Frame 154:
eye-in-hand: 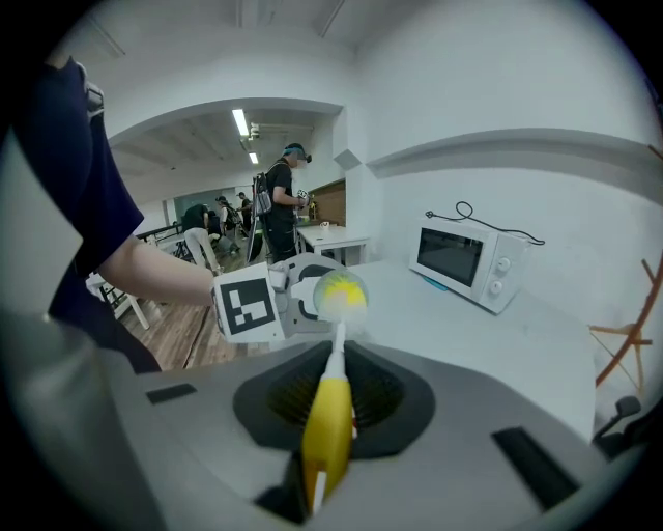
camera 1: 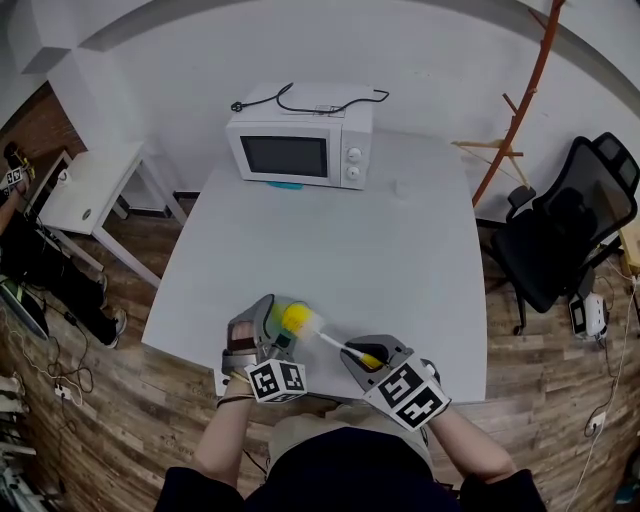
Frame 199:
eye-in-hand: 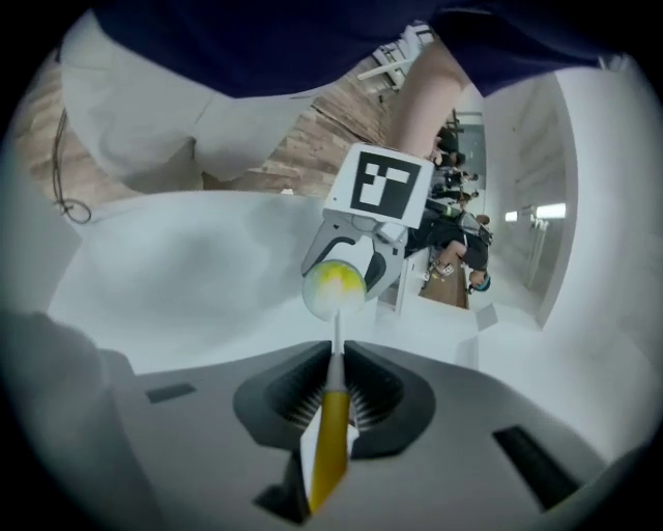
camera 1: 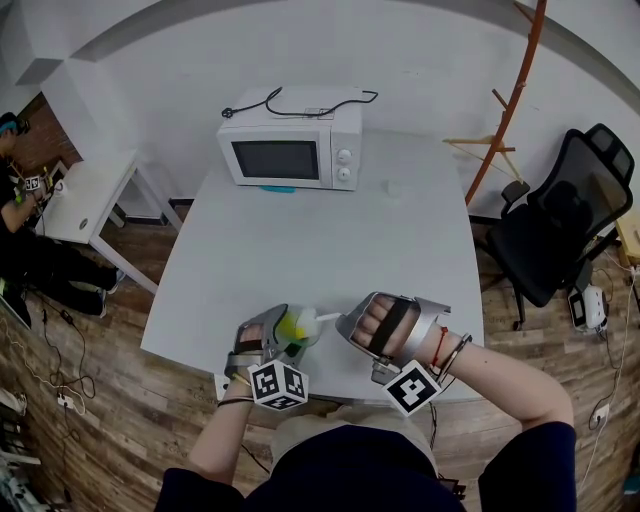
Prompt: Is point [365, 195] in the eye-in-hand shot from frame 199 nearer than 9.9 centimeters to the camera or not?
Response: No.

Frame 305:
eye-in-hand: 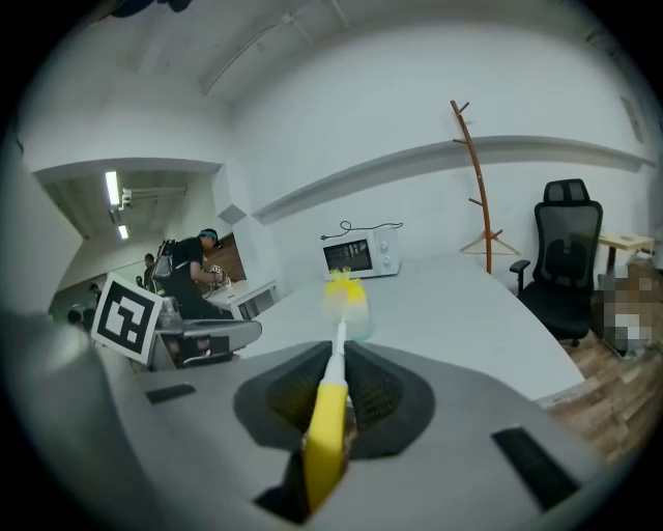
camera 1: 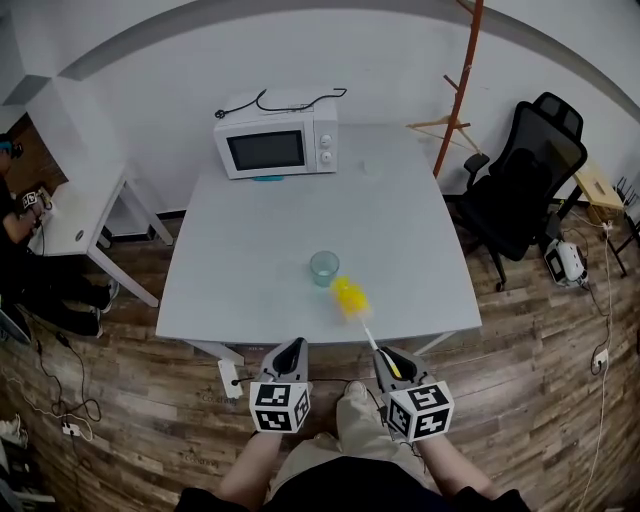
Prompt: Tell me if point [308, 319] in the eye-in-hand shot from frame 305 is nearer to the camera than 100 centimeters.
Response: Yes.

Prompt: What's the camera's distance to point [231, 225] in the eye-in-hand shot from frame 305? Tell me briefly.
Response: Maybe 168.2 centimeters.

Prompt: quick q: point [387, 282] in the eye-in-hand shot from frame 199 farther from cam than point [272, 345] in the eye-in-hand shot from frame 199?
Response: No.

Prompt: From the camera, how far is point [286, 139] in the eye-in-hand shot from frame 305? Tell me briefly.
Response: 114.4 centimeters from the camera.

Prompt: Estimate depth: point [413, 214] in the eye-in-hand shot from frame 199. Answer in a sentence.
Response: The depth is 13.7 centimeters.

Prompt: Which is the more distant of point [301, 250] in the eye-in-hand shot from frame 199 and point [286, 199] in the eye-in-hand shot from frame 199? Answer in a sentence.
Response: Point [301, 250] in the eye-in-hand shot from frame 199 is further away.

